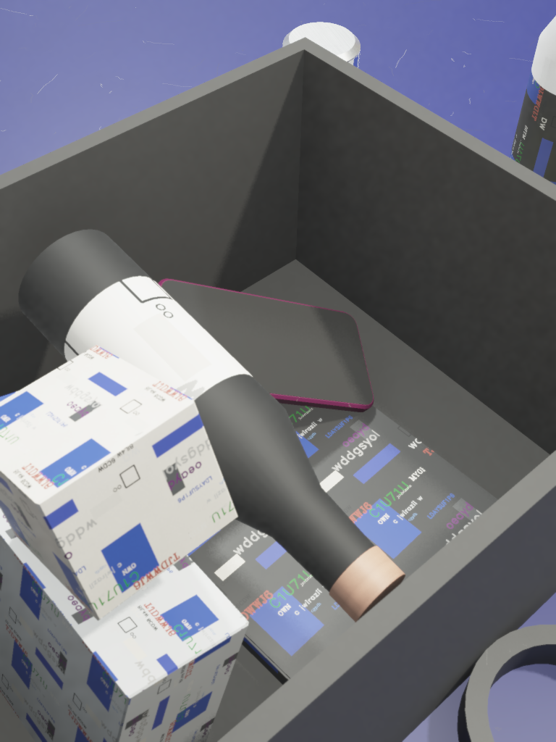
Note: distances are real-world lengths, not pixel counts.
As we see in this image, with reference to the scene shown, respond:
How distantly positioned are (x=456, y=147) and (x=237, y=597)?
0.27 m

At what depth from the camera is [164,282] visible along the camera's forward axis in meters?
0.51

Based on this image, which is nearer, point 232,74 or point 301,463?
point 301,463

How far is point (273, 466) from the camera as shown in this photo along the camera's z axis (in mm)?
408

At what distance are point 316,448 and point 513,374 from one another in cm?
12.6

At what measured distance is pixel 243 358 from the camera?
0.52 m

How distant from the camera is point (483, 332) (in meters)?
0.55

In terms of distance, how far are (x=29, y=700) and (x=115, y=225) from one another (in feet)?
0.84

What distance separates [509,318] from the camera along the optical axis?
529 millimetres

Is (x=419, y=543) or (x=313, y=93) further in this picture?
(x=313, y=93)

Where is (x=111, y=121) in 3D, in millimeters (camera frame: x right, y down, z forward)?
(-142, -213, 789)

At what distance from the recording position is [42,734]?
419 mm

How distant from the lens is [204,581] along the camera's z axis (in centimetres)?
39.7

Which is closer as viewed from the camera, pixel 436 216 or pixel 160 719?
pixel 160 719

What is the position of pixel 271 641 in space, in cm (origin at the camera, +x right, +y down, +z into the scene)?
(-0.3, 13.7, 46.8)

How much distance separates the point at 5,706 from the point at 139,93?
0.55 m

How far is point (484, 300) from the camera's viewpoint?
1.764 feet
